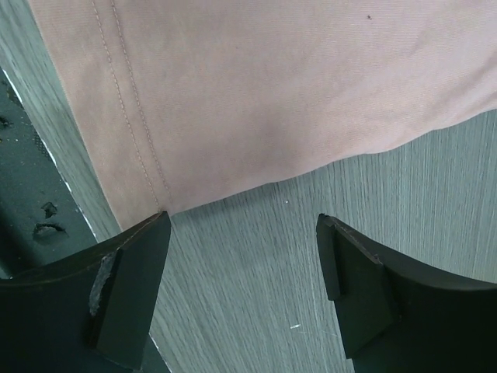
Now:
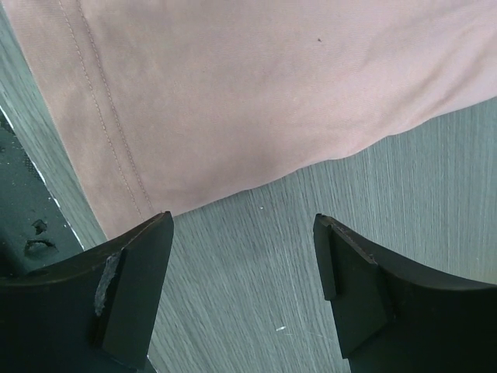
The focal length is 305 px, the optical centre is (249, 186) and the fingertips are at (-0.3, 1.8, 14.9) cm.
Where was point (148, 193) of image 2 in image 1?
[168, 181]
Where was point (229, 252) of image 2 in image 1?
[248, 246]
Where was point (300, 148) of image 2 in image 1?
[334, 140]
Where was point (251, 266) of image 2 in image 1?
[271, 262]
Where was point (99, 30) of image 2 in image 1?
out of view
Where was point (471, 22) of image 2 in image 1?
out of view
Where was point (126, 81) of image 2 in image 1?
[149, 55]
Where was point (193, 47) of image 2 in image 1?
[227, 18]
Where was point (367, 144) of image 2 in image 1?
[408, 138]
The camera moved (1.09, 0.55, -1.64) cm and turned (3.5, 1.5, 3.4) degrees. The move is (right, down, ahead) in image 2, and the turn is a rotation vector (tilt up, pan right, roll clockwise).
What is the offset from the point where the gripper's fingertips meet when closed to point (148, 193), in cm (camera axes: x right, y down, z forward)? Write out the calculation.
Match in image 1: (168, 181)
Lens distortion: small
Corrected for the turn = (168, 181) rotated by (-3.5, -1.5, -3.4) degrees = (160, 205)
Shift in x = 160 - 148 = 12 px
Pixels from centre = 160 - 249 = -89 px
Depth = (focal length · move right - pixels from centre · move ahead) / shift = (305 · 1.09 - (-89) · (-1.64)) / 12 = (332.45 - 145.96) / 12 = 186.49 / 12 = 15.5 cm
Right of the camera = (x - centre x) · depth / focal length = (148 - 249) · 15.5 / 305 = -5.1 cm
Down from the camera = (y - centre y) · depth / focal length = (193 - 186) · 15.5 / 305 = 0.4 cm
From the fingertips = (right, down, depth) - fingertips = (-5.1, 0.4, 15.5) - (-0.3, 1.8, 14.9) = (-4.8, -1.4, 0.6) cm
Between the fingers? maybe
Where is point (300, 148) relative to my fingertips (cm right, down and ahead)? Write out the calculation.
Match in image 1: (334, 140)
Lens distortion: small
Corrected for the turn = (334, 140) rotated by (-3.5, -1.5, -3.4) degrees = (323, 155)
Shift in x = 323 - 300 = 23 px
Pixels from centre = 323 - 249 = 74 px
Depth = (focal length · move right - pixels from centre · move ahead) / shift = (305 · 1.09 - 74 · (-1.64)) / 23 = (332.45 - (-121.36)) / 23 = 453.81 / 23 = 19.7 cm
Right of the camera = (x - centre x) · depth / focal length = (300 - 249) · 19.7 / 305 = 3.3 cm
Down from the camera = (y - centre y) · depth / focal length = (148 - 186) · 19.7 / 305 = -2.5 cm
From the fingertips = (right, down, depth) - fingertips = (3.3, -2.5, 19.7) - (-0.3, 1.8, 14.9) = (3.6, -4.3, 4.8) cm
Between the fingers? no
